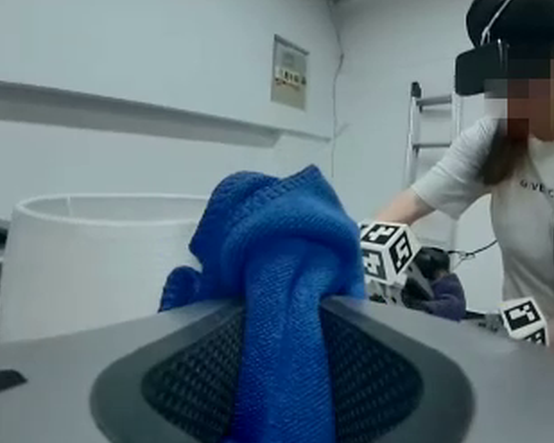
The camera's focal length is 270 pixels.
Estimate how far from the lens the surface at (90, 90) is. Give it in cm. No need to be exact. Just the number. 106
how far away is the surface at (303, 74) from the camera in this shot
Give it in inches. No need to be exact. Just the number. 83
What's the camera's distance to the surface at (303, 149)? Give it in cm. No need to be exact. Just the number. 233
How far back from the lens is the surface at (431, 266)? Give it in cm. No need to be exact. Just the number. 53
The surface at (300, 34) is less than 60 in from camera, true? nope
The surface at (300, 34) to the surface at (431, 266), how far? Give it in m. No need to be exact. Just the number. 2.23
